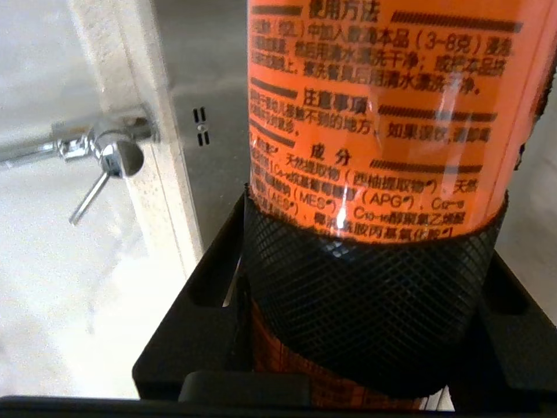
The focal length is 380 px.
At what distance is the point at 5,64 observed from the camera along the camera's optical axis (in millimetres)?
422

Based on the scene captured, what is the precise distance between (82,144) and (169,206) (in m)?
0.16

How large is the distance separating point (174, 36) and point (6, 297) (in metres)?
0.44

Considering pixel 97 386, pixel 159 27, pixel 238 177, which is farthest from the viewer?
pixel 97 386

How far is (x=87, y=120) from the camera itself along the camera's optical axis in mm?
442

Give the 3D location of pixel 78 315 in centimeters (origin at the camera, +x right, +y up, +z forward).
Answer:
(-32.7, -17.5, 63.7)

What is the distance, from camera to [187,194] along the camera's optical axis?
52.3cm

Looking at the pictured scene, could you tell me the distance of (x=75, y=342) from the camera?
66.1cm

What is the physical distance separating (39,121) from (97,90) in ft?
0.24

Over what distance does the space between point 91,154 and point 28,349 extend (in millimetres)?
387

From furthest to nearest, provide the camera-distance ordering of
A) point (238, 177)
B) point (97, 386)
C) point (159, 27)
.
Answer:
point (97, 386) > point (238, 177) > point (159, 27)

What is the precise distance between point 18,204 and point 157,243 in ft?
0.67

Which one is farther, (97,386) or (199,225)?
(97,386)

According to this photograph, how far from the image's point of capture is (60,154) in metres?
0.43

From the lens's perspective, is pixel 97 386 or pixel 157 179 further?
pixel 97 386

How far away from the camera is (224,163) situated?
518 millimetres

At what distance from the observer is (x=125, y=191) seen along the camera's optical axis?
0.58 m

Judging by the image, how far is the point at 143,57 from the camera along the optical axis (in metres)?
0.43

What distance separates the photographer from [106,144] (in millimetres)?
414

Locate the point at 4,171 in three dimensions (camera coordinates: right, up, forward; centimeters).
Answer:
(-32.3, 4.4, 47.0)

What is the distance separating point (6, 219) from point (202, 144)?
0.27 meters

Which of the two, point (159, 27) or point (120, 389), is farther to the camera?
point (120, 389)

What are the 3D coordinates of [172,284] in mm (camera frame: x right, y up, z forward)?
(-191, -137, 698)
